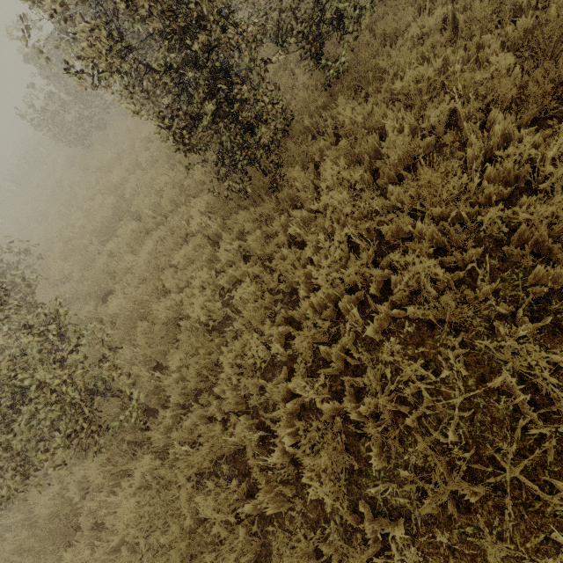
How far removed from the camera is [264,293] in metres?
4.69

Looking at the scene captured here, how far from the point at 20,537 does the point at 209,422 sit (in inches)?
148

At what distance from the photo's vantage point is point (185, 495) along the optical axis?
332cm

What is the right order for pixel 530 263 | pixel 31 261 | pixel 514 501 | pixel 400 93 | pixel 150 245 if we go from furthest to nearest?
pixel 31 261
pixel 150 245
pixel 400 93
pixel 530 263
pixel 514 501

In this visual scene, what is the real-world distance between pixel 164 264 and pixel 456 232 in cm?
544

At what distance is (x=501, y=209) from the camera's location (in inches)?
130

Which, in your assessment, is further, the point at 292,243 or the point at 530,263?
the point at 292,243

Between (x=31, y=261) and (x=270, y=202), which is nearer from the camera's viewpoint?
(x=270, y=202)

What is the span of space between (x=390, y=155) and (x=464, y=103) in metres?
1.40

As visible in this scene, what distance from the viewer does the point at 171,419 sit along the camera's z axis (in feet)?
14.4

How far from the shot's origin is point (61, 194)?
512 inches

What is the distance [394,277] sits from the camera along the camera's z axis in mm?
3299

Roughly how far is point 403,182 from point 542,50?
2194 mm

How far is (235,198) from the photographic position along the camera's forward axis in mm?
5410

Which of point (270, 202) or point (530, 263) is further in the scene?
point (270, 202)

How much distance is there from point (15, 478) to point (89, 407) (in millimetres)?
978

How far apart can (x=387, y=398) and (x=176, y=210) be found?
20.7 feet

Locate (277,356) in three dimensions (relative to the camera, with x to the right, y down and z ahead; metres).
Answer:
(-0.05, 1.02, 3.84)

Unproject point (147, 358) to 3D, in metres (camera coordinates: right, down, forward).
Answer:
(-2.43, 1.39, 5.09)

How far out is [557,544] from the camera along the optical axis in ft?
6.97

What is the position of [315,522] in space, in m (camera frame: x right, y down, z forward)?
(0.36, 2.56, 2.99)

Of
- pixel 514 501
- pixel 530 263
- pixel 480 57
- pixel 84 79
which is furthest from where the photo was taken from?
pixel 480 57

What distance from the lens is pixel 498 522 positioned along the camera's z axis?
2.32 meters
